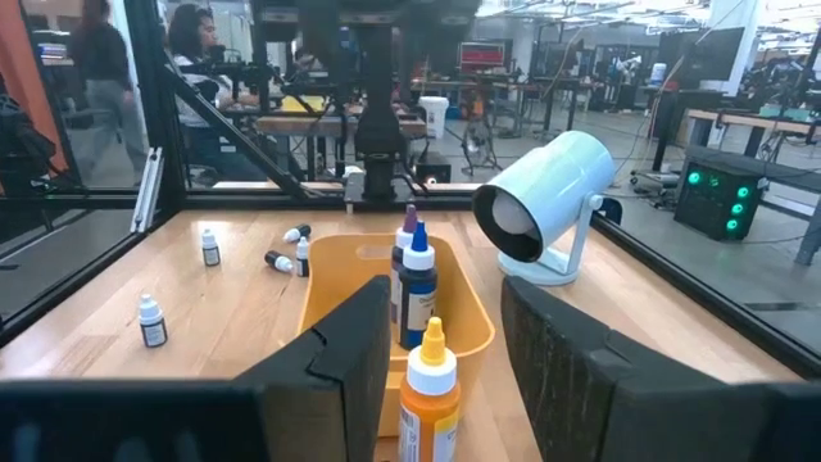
[request] which direction should the robot hand go, and how much, to face the yellow bottle @ 429,389 straight on
Answer in a sentence.
[reply] Adjust 0.1 cm left and 10.3 cm down.
[request] Camera-to-rounded orange-yellow plastic tray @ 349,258 range? Answer in a sentence.
[reply] It's about 44.0 cm away.
[request] Is the gap between the fingertips and the purple-tipped bottle @ 406,231 smaller than 60 cm?
[reply] Yep
[request] How far off is the yellow bottle @ 429,389 from whoever took this picture? Answer in a sentence.
[reply] It's about 22.2 cm away.
[request] how much to nudge the hand left or right for the rounded orange-yellow plastic tray
Tell me briefly.
[reply] Around 7.5 cm left.
